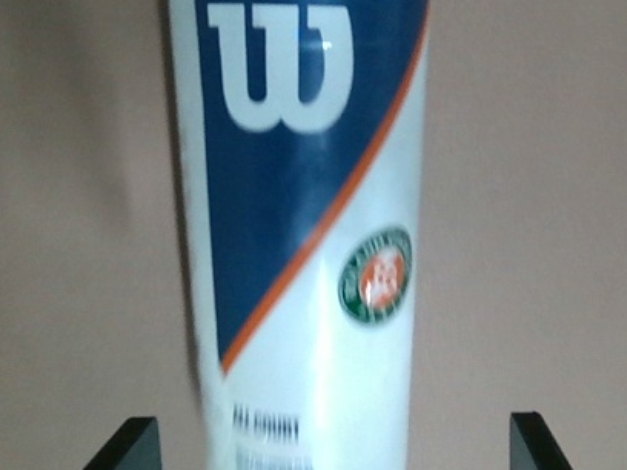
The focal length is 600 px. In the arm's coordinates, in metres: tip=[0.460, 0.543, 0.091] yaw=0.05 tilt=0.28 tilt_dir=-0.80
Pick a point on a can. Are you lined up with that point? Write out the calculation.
Can: at (298, 6)
Going straight down, the gripper lands at: (326, 379)
Gap right in the picture: about -0.003 m
Gap up in the picture: about 0.109 m
Picture right, in the arm's axes = (cos(yaw), sin(yaw)) = (cos(0.05), sin(0.05)) = (0.999, 0.050)
Picture up, in the arm's axes = (-sin(yaw), cos(yaw)) = (-0.050, 0.999)
Move = gap right * picture right + gap up * picture up = -0.003 * (0.999, 0.050) + 0.109 * (-0.050, 0.999) = (-0.008, 0.109) m
Goal = tip + move = (0.460, 0.543) + (-0.008, 0.109) = (0.452, 0.652) m
Length of the move = sqrt((-0.008)^2 + 0.109^2) = 0.109 m
Lined up (within 0.02 m)? 0.109 >= 0.02, so no
